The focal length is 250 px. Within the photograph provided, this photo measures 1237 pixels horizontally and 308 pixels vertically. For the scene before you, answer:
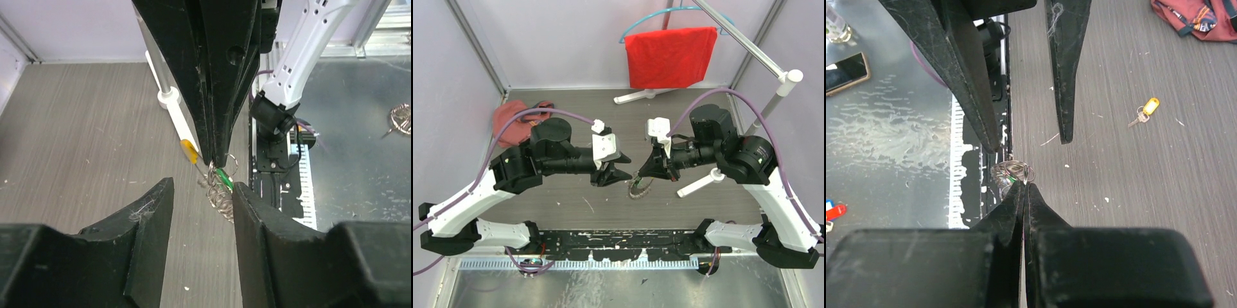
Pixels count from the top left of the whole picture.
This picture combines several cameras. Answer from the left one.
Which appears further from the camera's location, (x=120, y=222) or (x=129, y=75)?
(x=129, y=75)

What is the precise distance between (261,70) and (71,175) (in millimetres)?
547

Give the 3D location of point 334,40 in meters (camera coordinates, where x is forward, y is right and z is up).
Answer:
(0.696, 0.360, 0.322)

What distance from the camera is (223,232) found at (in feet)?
1.695

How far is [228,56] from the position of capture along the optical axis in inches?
4.47

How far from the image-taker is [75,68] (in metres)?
0.763

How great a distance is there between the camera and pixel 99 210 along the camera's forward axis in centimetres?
56.1

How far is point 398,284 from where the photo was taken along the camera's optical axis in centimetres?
3.1

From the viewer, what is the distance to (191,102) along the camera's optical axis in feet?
0.444

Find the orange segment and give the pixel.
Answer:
(189, 152)

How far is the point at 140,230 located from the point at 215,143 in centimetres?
8.5

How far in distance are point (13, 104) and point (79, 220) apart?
43.6cm

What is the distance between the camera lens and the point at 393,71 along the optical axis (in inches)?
25.56

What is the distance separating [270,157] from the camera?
22.32 inches

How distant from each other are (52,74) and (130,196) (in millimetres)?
489

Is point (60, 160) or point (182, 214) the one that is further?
point (60, 160)

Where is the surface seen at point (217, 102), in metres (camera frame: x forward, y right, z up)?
(0.132, 0.006, 0.027)

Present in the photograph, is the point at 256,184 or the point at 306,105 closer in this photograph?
the point at 256,184
